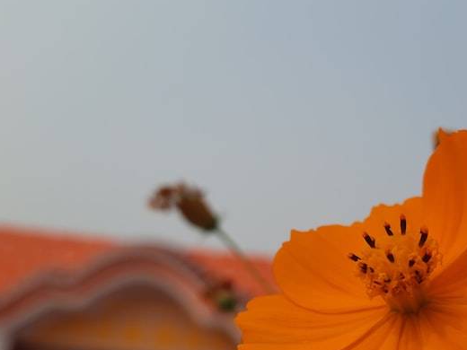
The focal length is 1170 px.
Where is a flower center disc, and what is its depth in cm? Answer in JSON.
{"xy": [398, 265], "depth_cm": 17.4}
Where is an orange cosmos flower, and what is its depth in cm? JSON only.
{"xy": [419, 309], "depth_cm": 17.3}
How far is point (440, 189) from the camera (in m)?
0.17
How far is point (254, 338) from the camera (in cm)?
17.0
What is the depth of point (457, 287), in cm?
17.2
